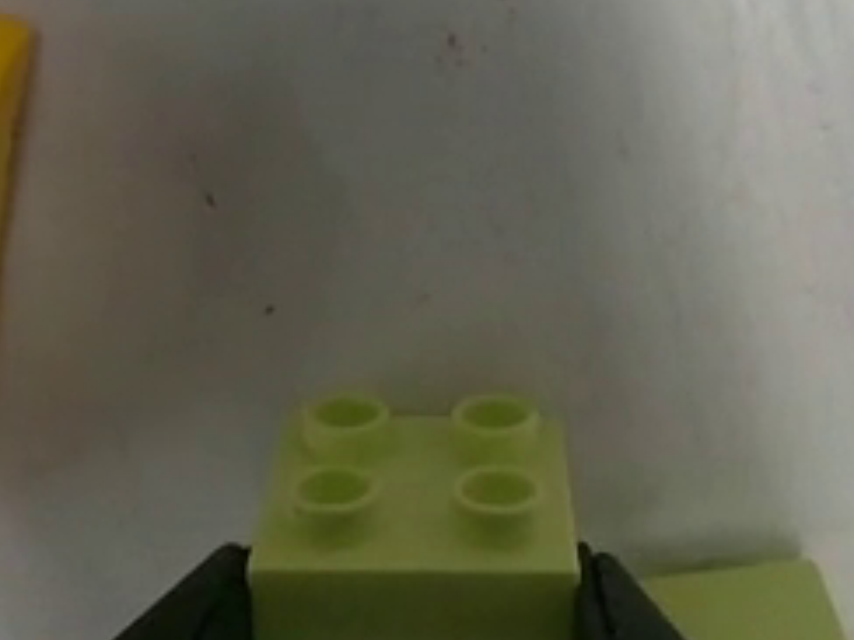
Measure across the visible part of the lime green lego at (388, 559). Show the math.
Real span: about 3.2 cm
Edges: (250, 559), (575, 559)
Span in pixels = 575 - 250 = 325 px
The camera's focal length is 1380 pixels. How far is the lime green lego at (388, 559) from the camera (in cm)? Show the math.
Distance from the camera = focal length * real span / span in pixels = 1380 * 3.2 / 325 = 13.6 cm
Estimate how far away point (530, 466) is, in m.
0.150
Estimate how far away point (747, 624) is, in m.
0.160
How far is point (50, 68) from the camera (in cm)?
14.3
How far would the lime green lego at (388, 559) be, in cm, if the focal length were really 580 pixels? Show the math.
Distance from the camera = focal length * real span / span in pixels = 580 * 3.2 / 325 = 5.7 cm
